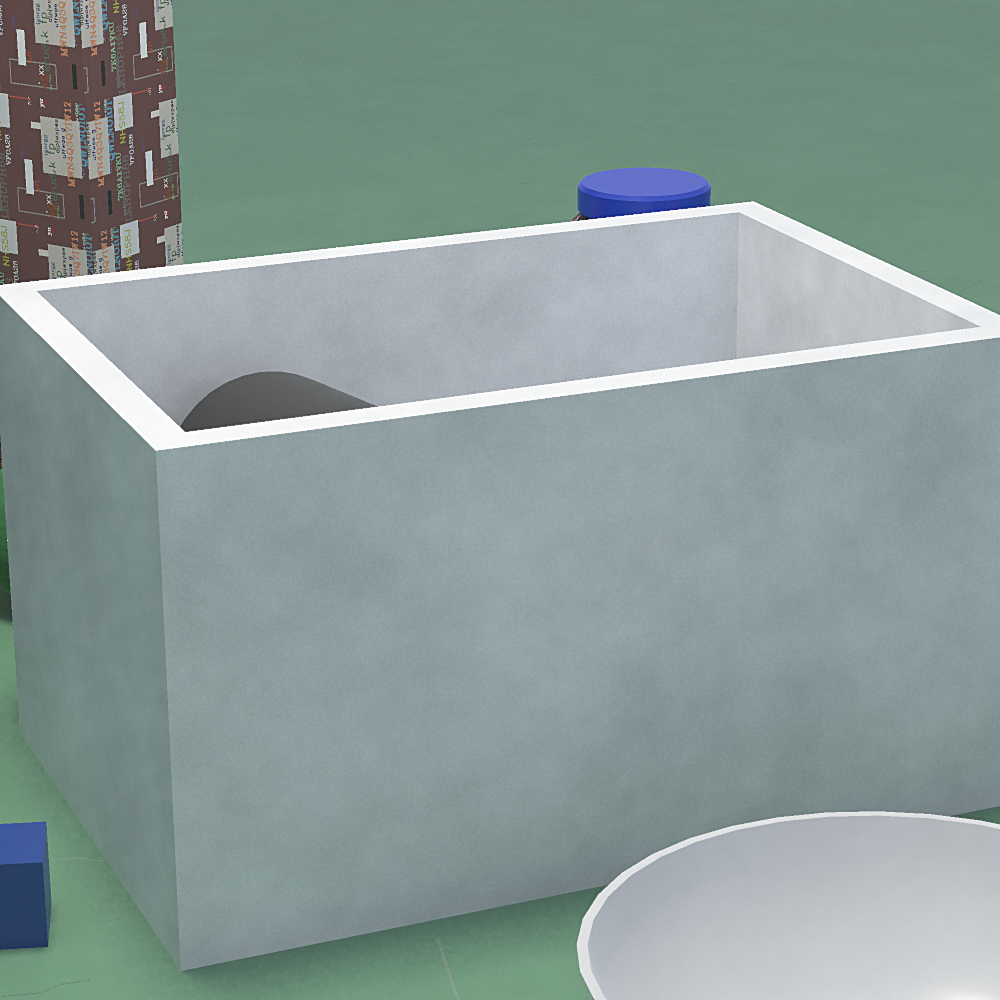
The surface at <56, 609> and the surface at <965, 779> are 31.6 cm apart.
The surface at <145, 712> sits 91.8 cm from the camera.
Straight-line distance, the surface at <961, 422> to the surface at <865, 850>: 15.7 cm.
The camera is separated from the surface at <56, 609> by 101.2 cm.
